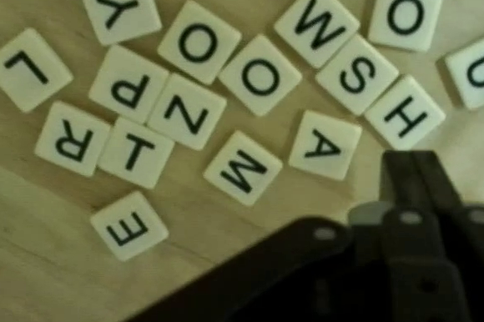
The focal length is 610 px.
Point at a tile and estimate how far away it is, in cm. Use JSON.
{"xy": [26, 67], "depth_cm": 17.9}
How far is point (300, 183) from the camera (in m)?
0.20
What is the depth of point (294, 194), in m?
0.20
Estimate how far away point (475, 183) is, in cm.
20.2
